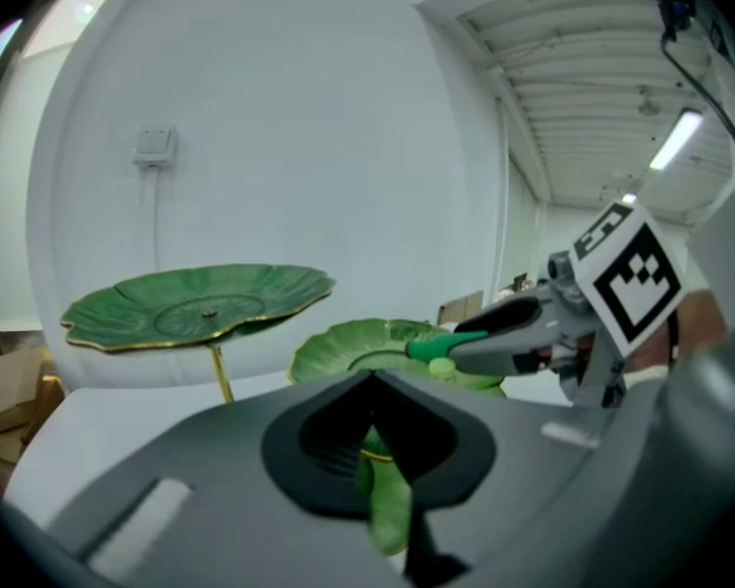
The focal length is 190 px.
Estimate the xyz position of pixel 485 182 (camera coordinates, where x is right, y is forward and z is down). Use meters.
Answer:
(0.798, 1.053, -0.740)

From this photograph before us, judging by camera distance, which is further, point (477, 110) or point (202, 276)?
point (477, 110)

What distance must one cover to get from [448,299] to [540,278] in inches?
202.67

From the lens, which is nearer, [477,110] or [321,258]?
[321,258]

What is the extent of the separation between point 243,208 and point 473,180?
1183 millimetres

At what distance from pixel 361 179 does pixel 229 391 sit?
1.902ft

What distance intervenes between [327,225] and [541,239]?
5754 millimetres

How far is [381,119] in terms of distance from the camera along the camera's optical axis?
49.1cm

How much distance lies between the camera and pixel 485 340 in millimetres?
144

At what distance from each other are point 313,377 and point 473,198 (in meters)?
1.236

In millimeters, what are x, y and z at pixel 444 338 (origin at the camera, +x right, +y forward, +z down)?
(78, 189, 46)

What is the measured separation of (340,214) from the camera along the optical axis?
510 mm

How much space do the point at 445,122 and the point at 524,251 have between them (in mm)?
3423

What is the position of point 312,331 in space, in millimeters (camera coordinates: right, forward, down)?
(-159, 548, 111)

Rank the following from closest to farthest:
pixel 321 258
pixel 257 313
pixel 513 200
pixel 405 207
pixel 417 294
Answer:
pixel 257 313
pixel 321 258
pixel 405 207
pixel 417 294
pixel 513 200

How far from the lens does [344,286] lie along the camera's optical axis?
0.580 m

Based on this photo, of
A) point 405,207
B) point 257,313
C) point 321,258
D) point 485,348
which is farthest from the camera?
point 405,207

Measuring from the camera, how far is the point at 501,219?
1.344m

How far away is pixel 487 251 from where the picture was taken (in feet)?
4.185

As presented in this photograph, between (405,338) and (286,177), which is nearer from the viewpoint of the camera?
(405,338)

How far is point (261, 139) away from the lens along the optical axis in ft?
1.084

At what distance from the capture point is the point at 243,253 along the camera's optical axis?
0.390m

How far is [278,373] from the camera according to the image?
1.300 ft
